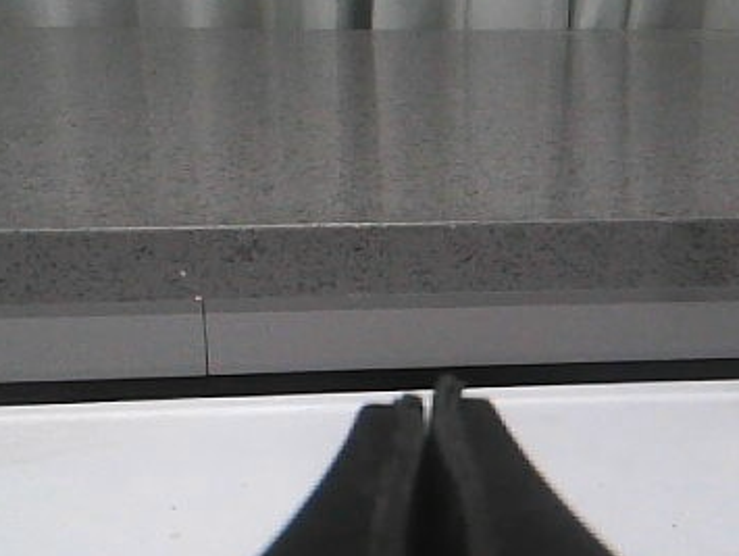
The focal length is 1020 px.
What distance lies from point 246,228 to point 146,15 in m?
0.714

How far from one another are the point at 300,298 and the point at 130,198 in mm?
108

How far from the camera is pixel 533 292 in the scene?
21.01 inches

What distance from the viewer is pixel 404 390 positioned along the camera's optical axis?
553mm

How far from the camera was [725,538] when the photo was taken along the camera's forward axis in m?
0.427

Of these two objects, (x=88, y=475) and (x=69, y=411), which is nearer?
(x=88, y=475)

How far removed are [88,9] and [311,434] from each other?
0.765 metres

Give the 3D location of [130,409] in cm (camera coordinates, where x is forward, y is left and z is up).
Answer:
(53.6, 12.2, -6.7)

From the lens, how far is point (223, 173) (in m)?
0.596

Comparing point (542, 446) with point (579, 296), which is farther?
point (579, 296)

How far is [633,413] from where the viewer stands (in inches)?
20.62

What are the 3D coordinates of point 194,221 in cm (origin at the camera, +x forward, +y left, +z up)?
(51.3, 8.7, 2.8)

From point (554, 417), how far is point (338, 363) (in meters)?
0.118

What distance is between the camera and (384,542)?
0.087 m

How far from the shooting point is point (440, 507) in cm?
10.4

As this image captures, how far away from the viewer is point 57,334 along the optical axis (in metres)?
0.532

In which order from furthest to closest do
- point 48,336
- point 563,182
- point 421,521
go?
point 563,182 > point 48,336 > point 421,521

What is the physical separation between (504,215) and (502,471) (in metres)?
0.428

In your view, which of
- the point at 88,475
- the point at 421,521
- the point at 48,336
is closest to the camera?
the point at 421,521

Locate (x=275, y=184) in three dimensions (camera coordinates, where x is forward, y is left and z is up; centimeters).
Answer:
(57.3, 5.2, 5.3)

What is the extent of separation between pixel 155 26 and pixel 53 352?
0.688 meters

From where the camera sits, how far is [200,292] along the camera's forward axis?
0.520 m

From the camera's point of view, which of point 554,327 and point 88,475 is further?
point 554,327
